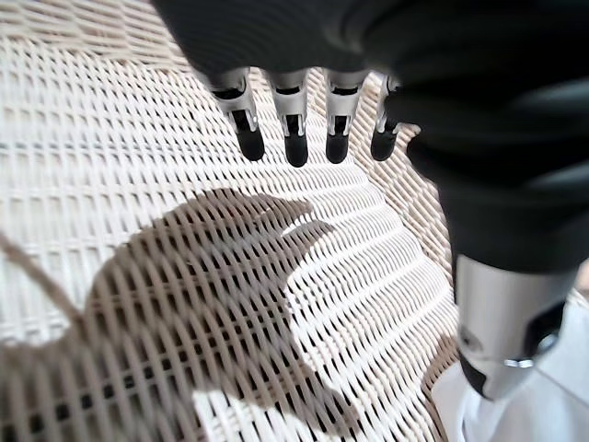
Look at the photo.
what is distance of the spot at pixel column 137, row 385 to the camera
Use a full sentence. The spot at pixel column 137, row 385 sits 8.6 cm from the camera.
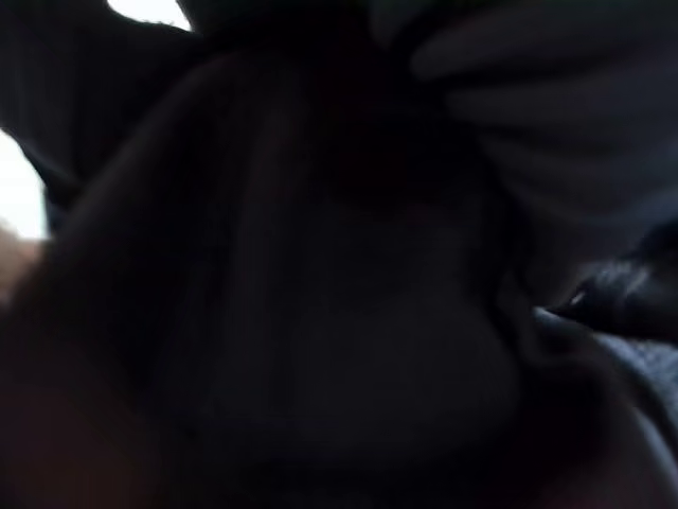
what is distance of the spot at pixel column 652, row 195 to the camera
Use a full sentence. The spot at pixel column 652, row 195 sits 7.3 cm from the camera.
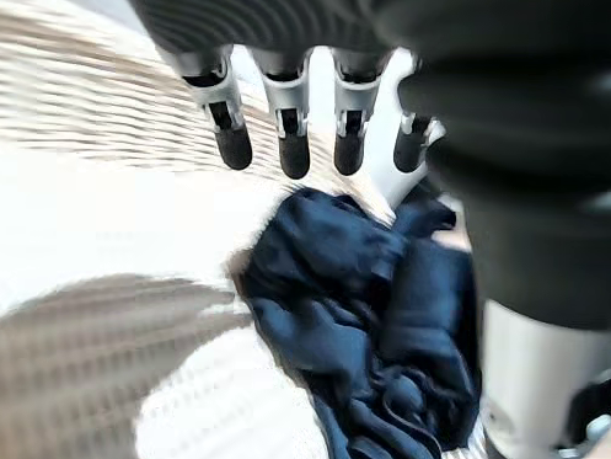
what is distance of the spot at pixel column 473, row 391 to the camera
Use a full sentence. The spot at pixel column 473, row 391 sits 19.2 cm from the camera.
